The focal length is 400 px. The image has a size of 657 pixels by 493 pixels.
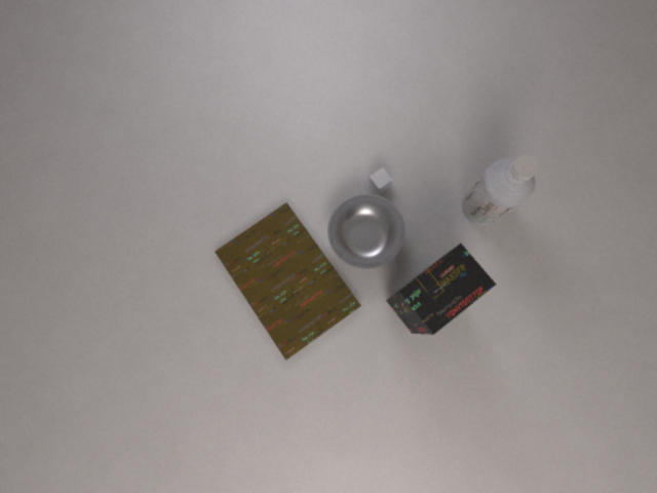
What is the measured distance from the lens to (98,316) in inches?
26.18

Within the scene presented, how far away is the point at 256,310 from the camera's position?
647 mm

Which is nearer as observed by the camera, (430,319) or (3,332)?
(430,319)

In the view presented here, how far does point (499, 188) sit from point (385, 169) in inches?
8.26

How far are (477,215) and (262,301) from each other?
0.375 metres

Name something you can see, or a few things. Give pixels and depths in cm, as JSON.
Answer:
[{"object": "bowl", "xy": [365, 231], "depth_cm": 67.3}, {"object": "box", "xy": [440, 292], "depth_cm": 49.0}, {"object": "block", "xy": [380, 181], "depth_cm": 66.5}, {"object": "book", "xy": [286, 280], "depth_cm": 65.5}]

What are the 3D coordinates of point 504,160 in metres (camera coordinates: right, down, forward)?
(0.247, -0.120, 0.558)

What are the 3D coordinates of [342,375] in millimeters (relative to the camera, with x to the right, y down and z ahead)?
(22, 204, 631)

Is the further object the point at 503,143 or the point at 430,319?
the point at 503,143

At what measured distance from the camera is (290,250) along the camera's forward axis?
66.6cm

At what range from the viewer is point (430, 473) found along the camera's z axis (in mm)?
597

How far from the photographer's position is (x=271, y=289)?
2.144 feet

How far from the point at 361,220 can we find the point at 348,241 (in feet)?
0.144

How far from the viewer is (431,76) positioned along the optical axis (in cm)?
73.3

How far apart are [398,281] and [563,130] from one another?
0.399 meters

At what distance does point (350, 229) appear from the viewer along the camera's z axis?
0.675 m

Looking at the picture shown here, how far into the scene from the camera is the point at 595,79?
71.9 cm

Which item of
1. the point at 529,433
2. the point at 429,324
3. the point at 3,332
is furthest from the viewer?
the point at 3,332
